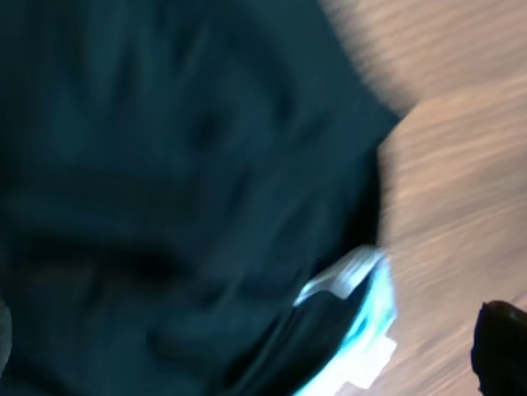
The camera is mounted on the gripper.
[request] What's the remaining forward stroke to the black cloth near 77,125? I need it in inches.
[reply] 5.1 in
[request] Does the black cloth near 77,125 sit on the left-hand side of the gripper in this picture?
[reply] yes
